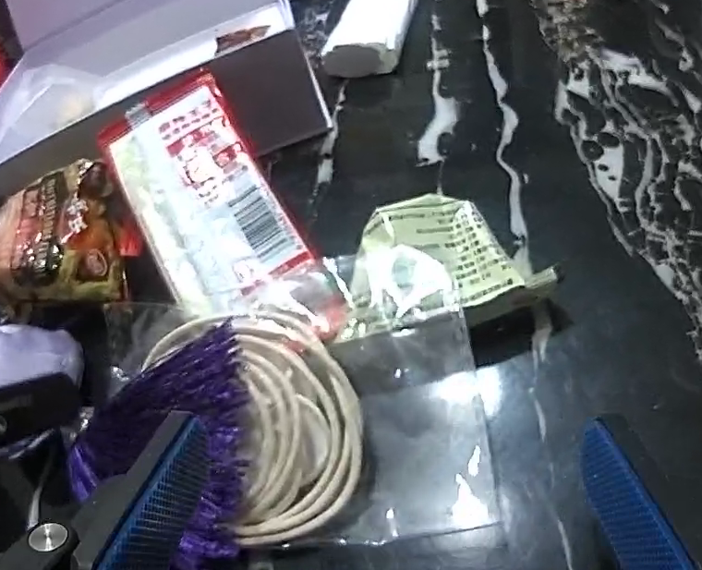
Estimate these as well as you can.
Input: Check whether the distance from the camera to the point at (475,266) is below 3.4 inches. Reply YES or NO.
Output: NO
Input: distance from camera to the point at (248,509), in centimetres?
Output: 14.3 centimetres
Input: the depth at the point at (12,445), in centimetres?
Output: 17.1 centimetres
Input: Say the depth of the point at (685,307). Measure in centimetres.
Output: 15.8 centimetres
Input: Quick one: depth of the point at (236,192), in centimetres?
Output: 21.0 centimetres
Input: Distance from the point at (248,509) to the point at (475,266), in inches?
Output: 3.8 inches
